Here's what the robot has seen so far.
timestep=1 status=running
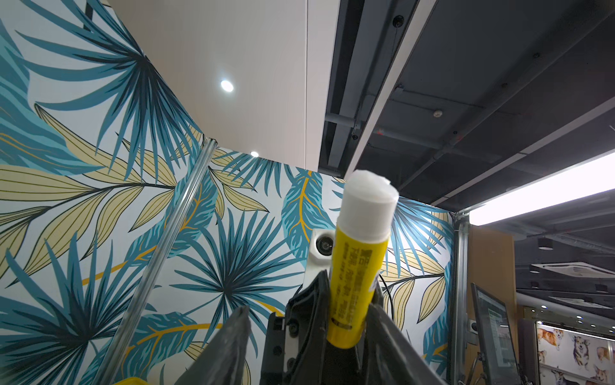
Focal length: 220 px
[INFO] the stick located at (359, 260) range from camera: 94 mm
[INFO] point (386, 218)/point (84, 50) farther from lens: point (84, 50)
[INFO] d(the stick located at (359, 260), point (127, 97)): 689 mm
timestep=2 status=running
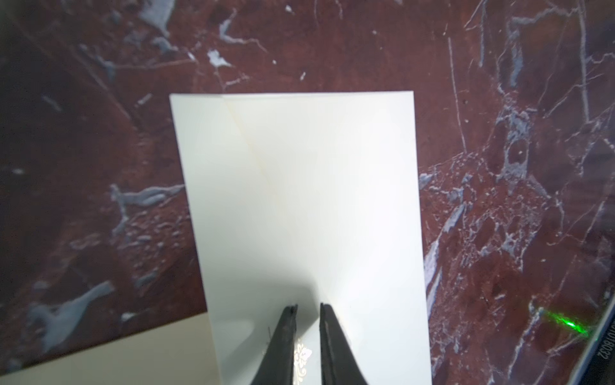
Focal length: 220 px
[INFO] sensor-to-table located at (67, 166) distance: 71 mm
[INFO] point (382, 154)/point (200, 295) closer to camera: point (200, 295)
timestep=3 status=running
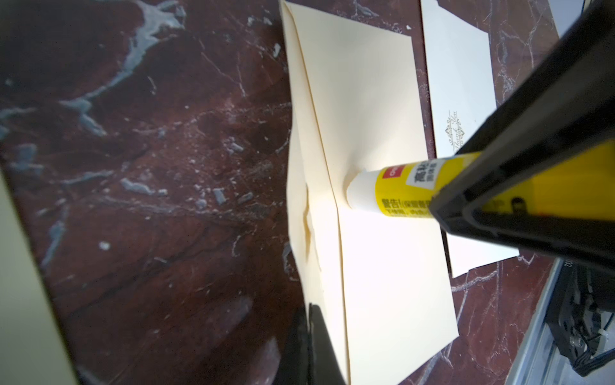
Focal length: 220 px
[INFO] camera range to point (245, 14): 114 mm
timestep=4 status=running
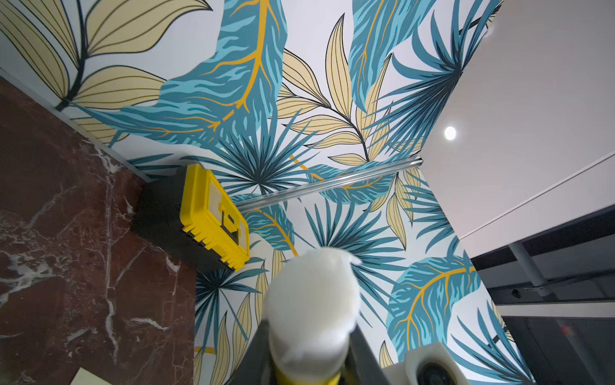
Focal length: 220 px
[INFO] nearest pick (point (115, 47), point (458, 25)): point (115, 47)
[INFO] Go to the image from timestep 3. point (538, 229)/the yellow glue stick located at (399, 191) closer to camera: point (538, 229)
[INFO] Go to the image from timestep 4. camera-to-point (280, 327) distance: 68 mm
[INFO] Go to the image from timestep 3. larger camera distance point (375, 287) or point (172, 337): point (375, 287)
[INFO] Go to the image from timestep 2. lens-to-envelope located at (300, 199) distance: 97 mm
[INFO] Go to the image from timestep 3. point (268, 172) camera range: 112 mm
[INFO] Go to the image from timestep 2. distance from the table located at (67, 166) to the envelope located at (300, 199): 81 mm
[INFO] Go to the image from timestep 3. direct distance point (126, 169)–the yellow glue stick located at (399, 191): 116 mm
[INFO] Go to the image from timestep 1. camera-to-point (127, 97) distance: 535 mm
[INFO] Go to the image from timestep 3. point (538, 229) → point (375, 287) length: 89 mm
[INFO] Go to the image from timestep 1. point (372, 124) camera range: 2262 mm
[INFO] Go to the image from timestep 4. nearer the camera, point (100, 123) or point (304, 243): point (100, 123)
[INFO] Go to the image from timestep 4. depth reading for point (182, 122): 524 mm
